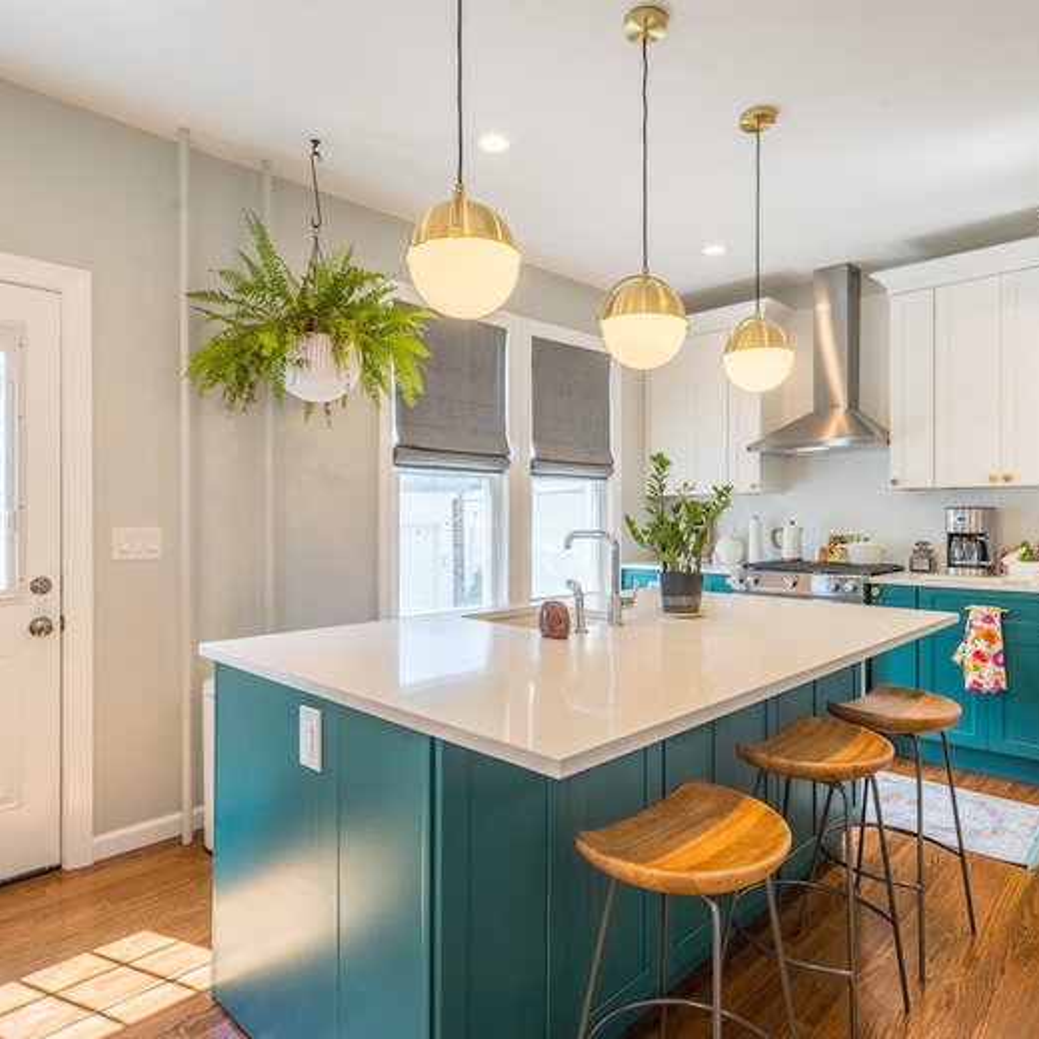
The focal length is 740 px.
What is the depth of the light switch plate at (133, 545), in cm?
273.2
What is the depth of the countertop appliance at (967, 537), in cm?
397.9
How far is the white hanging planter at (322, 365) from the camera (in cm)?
261.9
